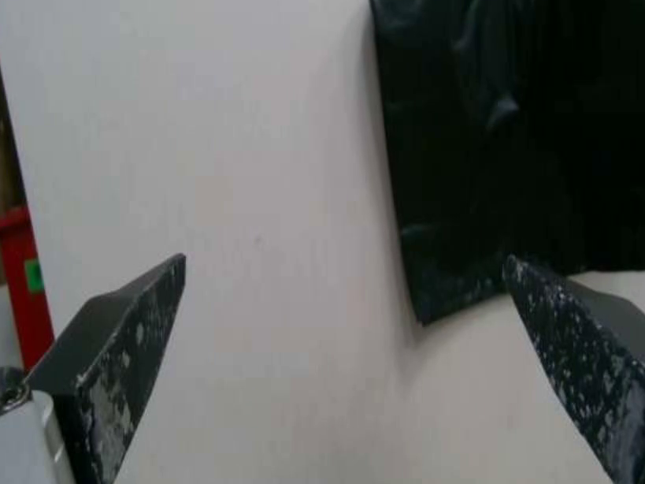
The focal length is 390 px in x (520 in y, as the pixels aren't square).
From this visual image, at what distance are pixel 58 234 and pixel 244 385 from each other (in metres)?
0.28

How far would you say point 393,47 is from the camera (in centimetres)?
41.9

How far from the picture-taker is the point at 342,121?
0.46 metres

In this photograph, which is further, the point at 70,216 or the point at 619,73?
the point at 70,216

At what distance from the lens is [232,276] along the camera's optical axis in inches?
18.53

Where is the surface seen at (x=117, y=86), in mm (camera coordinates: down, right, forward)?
(-141, -247, 457)

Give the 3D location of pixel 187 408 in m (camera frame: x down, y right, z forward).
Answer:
(0.161, -0.174, 0.483)

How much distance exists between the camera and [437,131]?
0.43 meters

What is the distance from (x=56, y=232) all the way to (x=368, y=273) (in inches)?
15.50

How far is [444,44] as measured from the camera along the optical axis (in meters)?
0.42

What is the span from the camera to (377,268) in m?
0.47

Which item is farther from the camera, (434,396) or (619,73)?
(434,396)

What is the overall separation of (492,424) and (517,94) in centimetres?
29.8

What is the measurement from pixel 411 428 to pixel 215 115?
0.38m

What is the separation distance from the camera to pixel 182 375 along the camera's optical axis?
0.48 meters

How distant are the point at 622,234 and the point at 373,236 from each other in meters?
0.27

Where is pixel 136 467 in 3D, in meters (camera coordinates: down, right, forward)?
(0.223, -0.245, 0.489)

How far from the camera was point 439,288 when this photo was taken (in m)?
0.46

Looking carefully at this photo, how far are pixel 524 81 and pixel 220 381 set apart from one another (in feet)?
1.45

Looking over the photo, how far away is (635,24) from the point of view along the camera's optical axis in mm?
378
